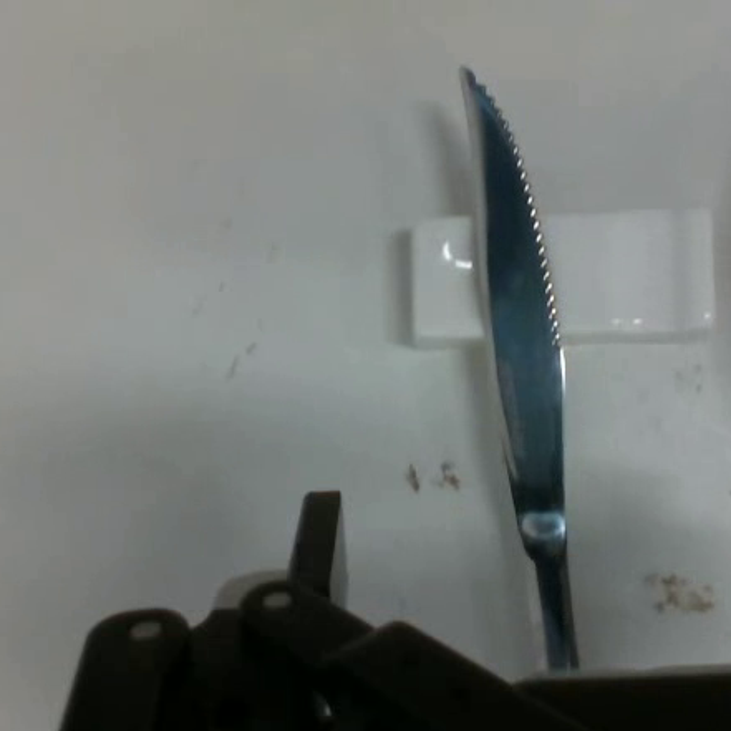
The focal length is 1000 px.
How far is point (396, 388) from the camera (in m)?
0.261
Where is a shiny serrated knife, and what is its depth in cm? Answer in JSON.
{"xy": [509, 247], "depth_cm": 24.1}
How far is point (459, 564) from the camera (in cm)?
25.6
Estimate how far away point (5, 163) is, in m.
0.280
